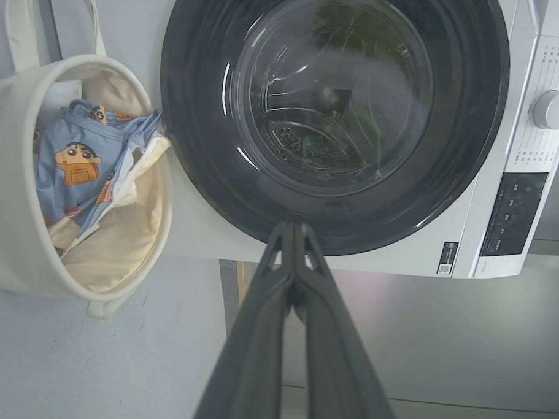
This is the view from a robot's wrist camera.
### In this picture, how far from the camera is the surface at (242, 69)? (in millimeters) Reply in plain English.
Relative to the camera, the surface at (242, 69) sits at a depth of 448 millimeters.

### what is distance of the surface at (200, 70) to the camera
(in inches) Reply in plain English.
The surface at (200, 70) is at a depth of 16.8 inches.

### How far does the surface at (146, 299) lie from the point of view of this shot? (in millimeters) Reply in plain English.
The surface at (146, 299) sits 878 millimeters from the camera.

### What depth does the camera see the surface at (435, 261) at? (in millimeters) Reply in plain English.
The estimated depth of the surface at (435, 261) from the camera is 520 millimeters.

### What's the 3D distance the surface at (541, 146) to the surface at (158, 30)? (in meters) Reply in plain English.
Measured point to point, the surface at (541, 146) and the surface at (158, 30) are 0.599 meters apart.

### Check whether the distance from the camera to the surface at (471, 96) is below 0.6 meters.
yep

